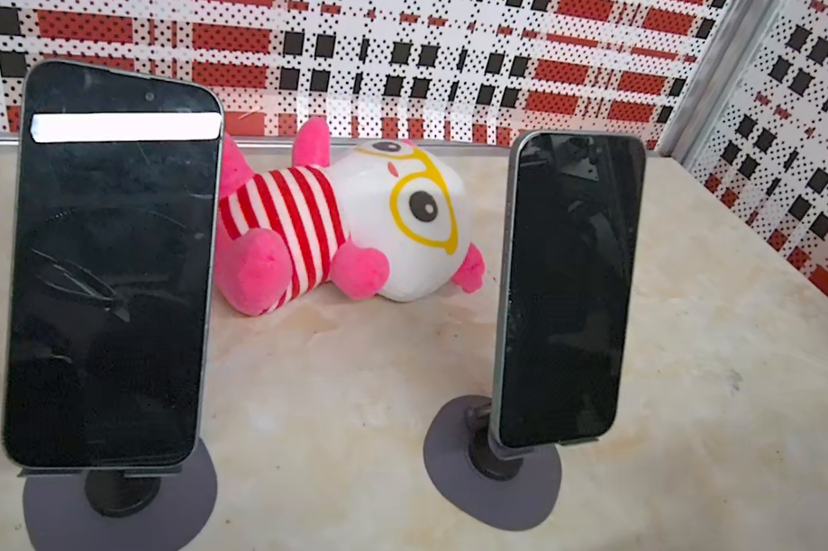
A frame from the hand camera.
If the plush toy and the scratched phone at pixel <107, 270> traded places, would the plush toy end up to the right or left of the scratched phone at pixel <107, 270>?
left
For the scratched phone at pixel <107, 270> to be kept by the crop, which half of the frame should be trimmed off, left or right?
right
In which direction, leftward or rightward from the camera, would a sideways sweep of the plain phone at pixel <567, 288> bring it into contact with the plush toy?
leftward
